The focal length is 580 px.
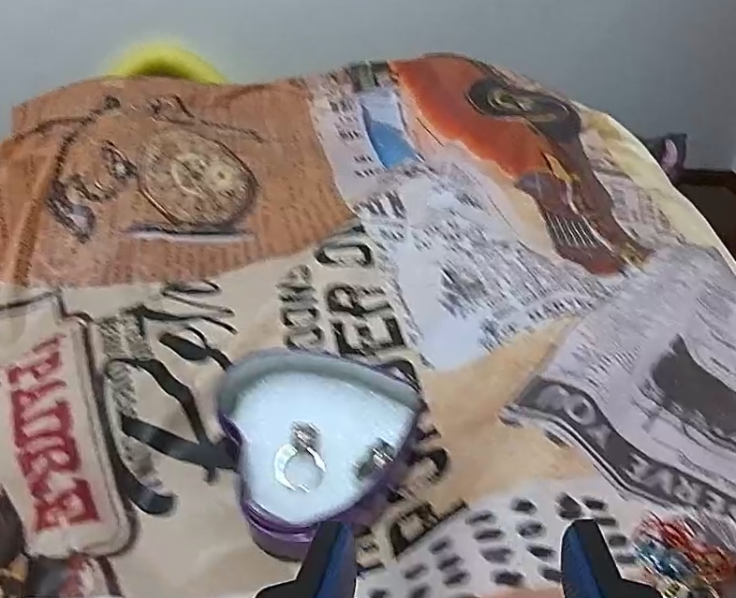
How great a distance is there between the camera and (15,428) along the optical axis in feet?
0.88

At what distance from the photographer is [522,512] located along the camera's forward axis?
0.712 feet

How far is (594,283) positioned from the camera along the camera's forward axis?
0.38 metres

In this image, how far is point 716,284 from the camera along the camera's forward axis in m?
0.40

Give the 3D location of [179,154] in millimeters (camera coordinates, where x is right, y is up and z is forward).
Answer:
(-198, 153, 567)

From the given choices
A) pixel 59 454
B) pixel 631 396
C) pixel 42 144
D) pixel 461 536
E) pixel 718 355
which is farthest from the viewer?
pixel 42 144

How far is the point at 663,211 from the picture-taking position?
1.928ft

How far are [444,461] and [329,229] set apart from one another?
0.32m

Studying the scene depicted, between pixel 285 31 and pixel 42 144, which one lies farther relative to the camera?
pixel 285 31

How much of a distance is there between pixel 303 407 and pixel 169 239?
0.967 feet

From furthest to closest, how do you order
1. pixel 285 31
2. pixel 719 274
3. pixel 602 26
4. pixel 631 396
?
pixel 602 26 → pixel 285 31 → pixel 719 274 → pixel 631 396

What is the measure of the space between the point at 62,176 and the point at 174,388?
0.32 metres

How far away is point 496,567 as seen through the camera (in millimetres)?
196

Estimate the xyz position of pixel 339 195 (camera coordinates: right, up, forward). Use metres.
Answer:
(-0.032, 0.112, 0.613)

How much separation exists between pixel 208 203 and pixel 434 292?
28.4 centimetres

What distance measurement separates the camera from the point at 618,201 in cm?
60.0

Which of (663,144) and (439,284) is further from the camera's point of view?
(663,144)

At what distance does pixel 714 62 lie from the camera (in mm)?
1642

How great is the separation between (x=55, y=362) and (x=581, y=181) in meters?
0.56

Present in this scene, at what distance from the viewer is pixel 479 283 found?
0.37m

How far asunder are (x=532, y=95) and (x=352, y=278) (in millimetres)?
494

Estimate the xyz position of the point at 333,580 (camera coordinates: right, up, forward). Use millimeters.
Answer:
(-8, -51, 96)

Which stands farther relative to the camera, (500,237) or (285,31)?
(285,31)
